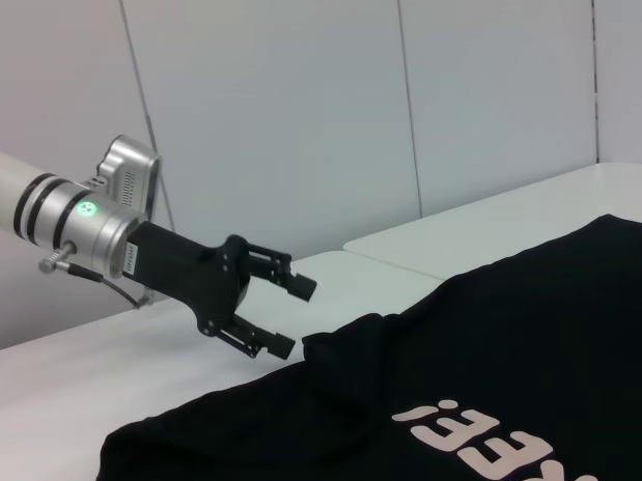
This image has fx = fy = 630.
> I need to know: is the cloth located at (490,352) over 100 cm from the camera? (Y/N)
N
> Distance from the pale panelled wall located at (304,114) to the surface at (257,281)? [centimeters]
Roughly 25.8 cm
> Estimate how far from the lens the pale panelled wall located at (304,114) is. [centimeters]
Roughly 90.8 cm
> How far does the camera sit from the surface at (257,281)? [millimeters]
Roughly 820 mm
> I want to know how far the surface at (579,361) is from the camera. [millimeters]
Roughly 480 mm
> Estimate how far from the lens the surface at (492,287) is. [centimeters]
Roughly 64.8 cm
